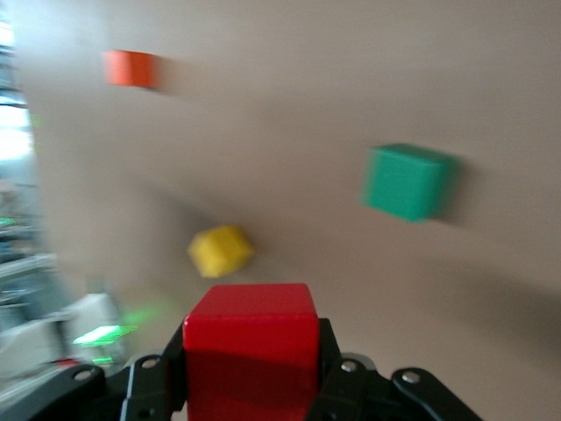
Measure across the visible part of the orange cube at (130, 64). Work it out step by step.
True span ≈ 5.0 cm
Edge pixels: (129, 85), (131, 51)
Span in pixels = sqrt((131 - 129)^2 + (85 - 51)^2) = 34 px
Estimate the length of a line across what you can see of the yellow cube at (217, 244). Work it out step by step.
True span ≈ 7.0 cm
Edge pixels: (208, 229), (232, 271)
Span in pixels = sqrt((232 - 208)^2 + (271 - 229)^2) = 48 px
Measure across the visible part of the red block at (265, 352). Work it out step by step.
True span ≈ 4.8 cm
Edge pixels: (186, 352), (318, 352)
Span in pixels = 318 - 186 = 132 px
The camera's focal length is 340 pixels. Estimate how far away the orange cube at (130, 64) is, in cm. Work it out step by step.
Depth = focal length * true span / span in pixels = 340 * 5.0 / 34 = 50.0 cm
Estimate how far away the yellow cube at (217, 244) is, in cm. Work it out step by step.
Depth = focal length * true span / span in pixels = 340 * 7.0 / 48 = 49.6 cm
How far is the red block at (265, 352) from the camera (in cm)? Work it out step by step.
Depth = focal length * true span / span in pixels = 340 * 4.8 / 132 = 12.4 cm
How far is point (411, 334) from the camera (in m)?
0.33
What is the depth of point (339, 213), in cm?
35.9
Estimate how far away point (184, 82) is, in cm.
49.2
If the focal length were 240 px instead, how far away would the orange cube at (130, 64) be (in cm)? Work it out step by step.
Depth = focal length * true span / span in pixels = 240 * 5.0 / 34 = 35.3 cm
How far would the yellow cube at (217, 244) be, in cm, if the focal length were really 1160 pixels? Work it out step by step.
Depth = focal length * true span / span in pixels = 1160 * 7.0 / 48 = 169.2 cm
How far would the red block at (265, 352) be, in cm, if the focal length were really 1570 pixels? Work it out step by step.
Depth = focal length * true span / span in pixels = 1570 * 4.8 / 132 = 57.1 cm
